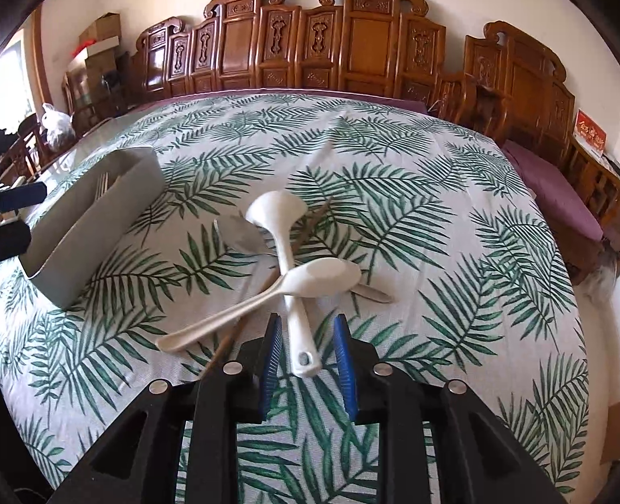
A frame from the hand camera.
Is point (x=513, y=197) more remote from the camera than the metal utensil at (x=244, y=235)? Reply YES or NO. YES
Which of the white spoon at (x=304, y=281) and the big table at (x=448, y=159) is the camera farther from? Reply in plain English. The big table, I'd say.
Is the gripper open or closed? It is open
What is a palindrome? A palindrome is a word or phrase that reads the same forwards and backwards.
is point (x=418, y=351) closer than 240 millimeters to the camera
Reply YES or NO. YES
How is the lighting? Bright indoor daylight
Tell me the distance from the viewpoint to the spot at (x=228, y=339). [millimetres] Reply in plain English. Maybe 145 millimeters.
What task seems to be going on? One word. Sorting
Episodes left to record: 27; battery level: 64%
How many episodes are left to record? 27 episodes
